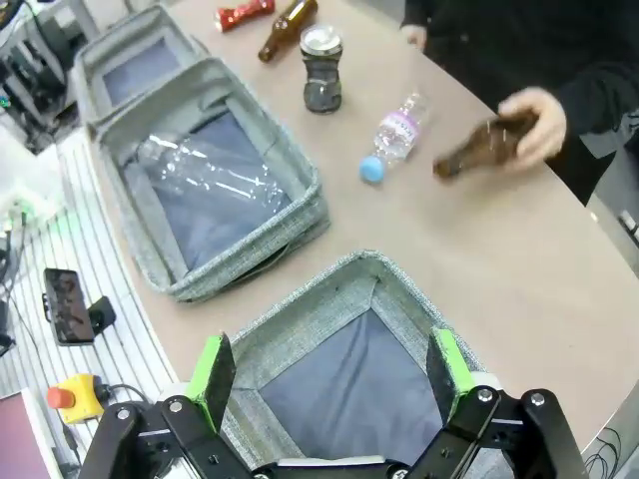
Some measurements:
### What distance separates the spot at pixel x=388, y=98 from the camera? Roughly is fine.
56 cm

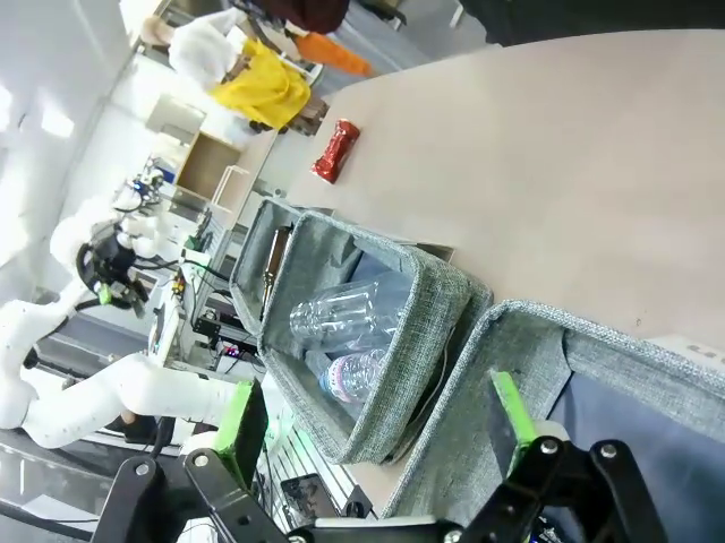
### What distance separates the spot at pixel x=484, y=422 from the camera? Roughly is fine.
31 cm

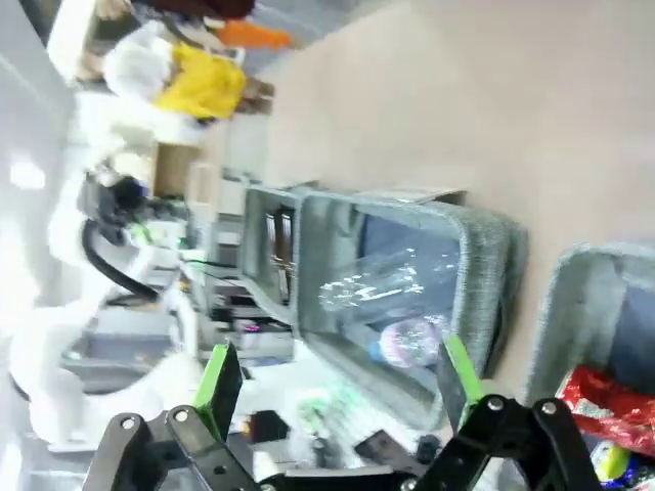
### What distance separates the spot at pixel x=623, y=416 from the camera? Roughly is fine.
18 cm

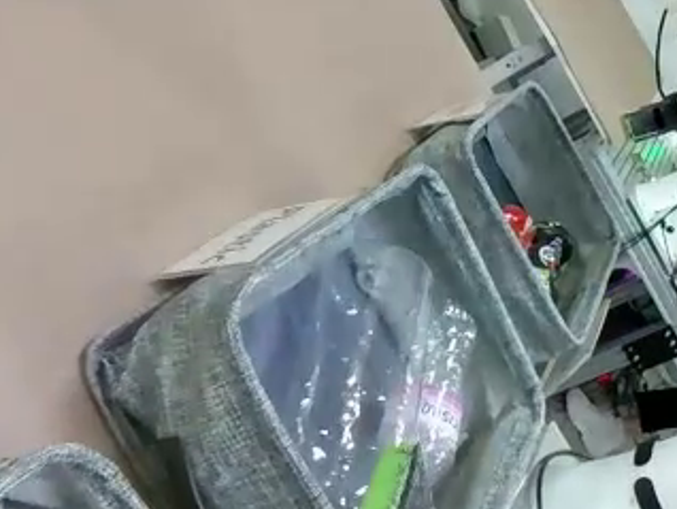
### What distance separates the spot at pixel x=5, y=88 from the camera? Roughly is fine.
42 cm

